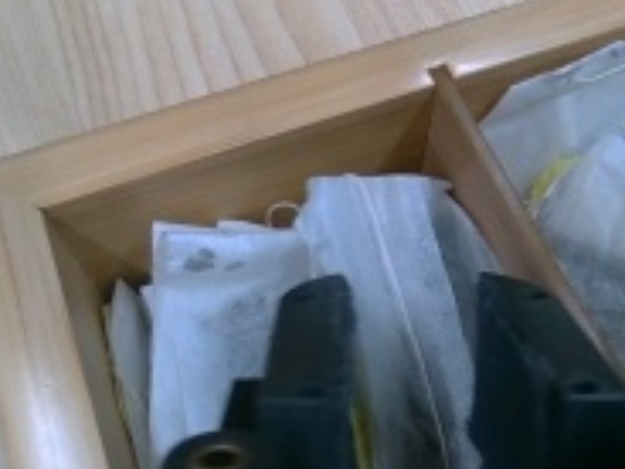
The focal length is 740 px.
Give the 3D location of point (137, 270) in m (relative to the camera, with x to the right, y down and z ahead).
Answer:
(-0.031, 0.006, 0.131)

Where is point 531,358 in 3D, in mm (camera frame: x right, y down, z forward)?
(23, 13, 75)

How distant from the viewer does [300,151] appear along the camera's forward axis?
0.404 ft

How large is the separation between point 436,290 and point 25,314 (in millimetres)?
61

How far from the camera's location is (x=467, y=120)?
0.12 metres

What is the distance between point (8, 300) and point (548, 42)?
3.77 inches

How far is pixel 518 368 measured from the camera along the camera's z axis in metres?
0.08

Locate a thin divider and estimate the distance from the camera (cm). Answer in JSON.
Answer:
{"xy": [490, 181], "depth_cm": 11.8}

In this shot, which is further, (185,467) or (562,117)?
(562,117)

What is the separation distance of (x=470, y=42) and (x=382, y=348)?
0.188 feet

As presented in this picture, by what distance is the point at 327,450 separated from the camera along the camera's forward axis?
70 mm

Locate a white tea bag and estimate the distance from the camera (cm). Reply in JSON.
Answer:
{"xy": [402, 334], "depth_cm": 10.0}

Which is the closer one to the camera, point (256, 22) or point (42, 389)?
point (42, 389)

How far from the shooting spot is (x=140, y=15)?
0.23 m

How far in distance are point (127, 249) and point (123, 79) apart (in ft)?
0.36

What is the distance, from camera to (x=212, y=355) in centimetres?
11.7

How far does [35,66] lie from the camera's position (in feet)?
0.74

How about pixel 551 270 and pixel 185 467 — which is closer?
pixel 185 467

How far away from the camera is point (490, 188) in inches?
4.66
